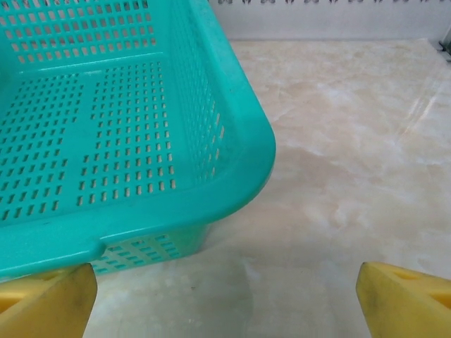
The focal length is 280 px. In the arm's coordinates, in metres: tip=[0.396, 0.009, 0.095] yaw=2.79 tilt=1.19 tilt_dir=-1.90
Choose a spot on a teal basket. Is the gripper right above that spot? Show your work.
Teal basket: at (137, 136)
Going straight down, the gripper lands at: (234, 333)
Error right in the image ≈ -0.087 m
Error up in the image ≈ 0.161 m
Image right, in the arm's axes = (cos(yaw), sin(yaw)) = (cos(2.79), sin(2.79)) = (-0.939, 0.344)
Image up, in the arm's axes = (-sin(yaw), cos(yaw)) = (-0.344, -0.939)
Move = error right × image right + error up × image up = -0.087 × (-0.939, 0.344) + 0.161 × (-0.344, -0.939) = (0.026, -0.181) m
Goal = tip + move = (0.396, 0.009) + (0.026, -0.181) = (0.422, -0.172) m
Distance to move = √(0.026² + (-0.181)²) = 0.183 m
Lined up (within 0.02 m)? 0.183 ≥ 0.02, so no
